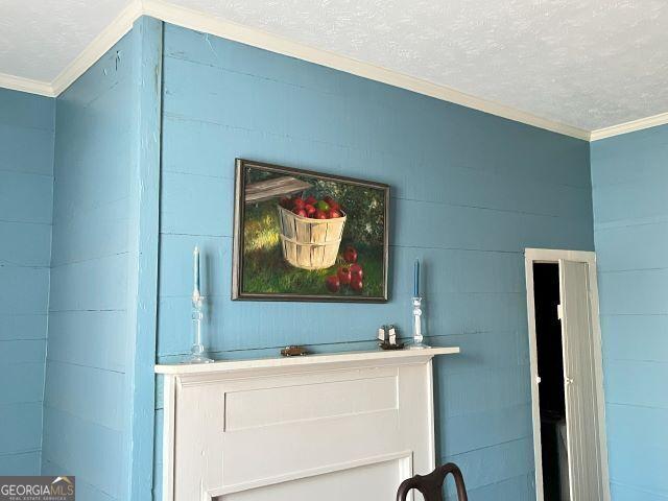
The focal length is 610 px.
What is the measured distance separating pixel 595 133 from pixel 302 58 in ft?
6.71

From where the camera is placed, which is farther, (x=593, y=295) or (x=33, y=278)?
(x=593, y=295)

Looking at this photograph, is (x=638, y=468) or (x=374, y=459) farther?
(x=638, y=468)

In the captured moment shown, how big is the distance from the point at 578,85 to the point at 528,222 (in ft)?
2.43

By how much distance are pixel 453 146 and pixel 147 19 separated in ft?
4.89

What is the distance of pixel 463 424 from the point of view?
9.00ft

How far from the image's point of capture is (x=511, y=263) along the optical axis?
3.07m

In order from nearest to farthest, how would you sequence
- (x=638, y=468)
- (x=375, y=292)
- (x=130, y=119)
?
(x=130, y=119) → (x=375, y=292) → (x=638, y=468)

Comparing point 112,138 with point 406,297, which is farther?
point 406,297

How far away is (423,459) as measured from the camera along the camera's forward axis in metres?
2.51

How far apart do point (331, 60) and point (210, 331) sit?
117cm

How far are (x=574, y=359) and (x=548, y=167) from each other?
105cm

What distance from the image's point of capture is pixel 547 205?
3299 mm

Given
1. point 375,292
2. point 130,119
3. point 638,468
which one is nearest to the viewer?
point 130,119

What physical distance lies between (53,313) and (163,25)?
1.28m

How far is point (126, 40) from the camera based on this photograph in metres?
2.09

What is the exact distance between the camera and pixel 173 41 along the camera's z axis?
205 centimetres

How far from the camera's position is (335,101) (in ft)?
8.00

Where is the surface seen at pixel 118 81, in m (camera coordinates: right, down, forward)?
(-0.76, -0.59, 2.13)

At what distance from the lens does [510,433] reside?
295 centimetres

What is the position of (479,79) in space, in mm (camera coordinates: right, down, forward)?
(648, -760, 2697)

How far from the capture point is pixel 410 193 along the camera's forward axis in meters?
2.67

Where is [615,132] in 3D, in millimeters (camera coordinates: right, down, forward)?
(1610, -678, 3469)
